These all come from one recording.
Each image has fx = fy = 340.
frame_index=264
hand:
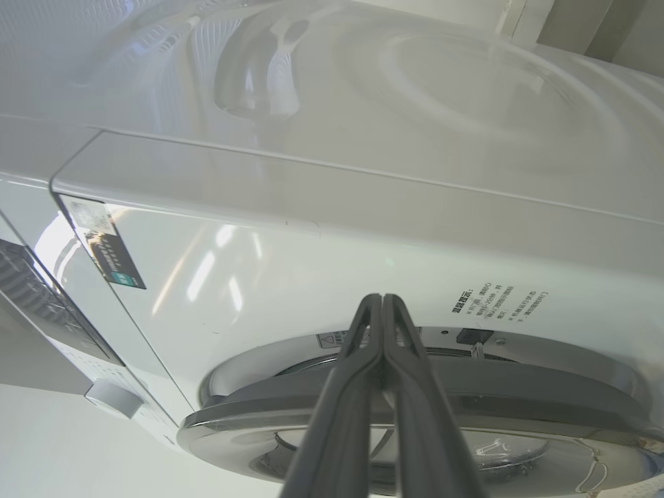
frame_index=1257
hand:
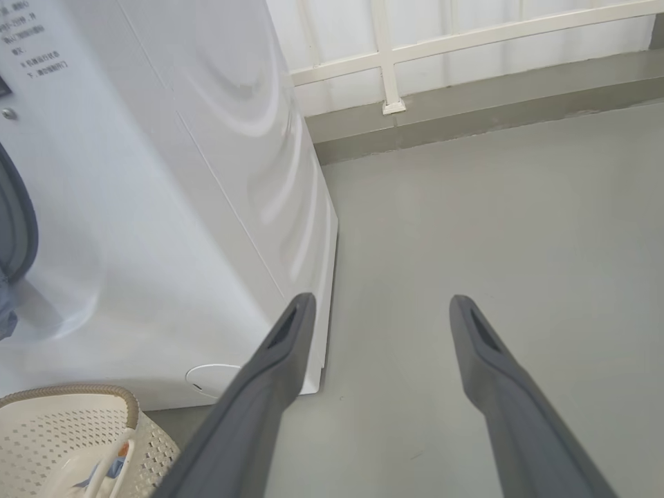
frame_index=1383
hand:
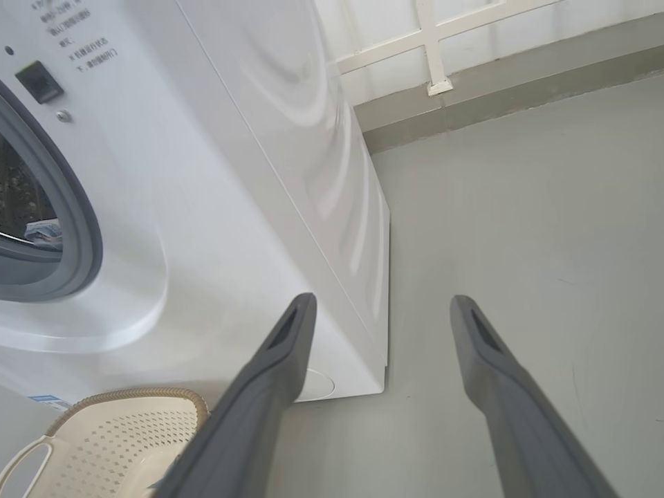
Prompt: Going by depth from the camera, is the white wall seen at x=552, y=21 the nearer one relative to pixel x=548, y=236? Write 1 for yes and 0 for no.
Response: 0

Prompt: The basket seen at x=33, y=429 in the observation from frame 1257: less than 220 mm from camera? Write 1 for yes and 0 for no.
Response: 0

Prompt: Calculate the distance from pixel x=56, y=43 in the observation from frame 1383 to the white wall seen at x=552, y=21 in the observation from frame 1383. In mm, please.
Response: They're about 1163 mm apart.

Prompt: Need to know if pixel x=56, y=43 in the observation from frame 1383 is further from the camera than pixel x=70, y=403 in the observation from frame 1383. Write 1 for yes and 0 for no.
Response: 0

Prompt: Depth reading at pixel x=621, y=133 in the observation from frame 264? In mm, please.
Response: It's roughly 254 mm from the lens.

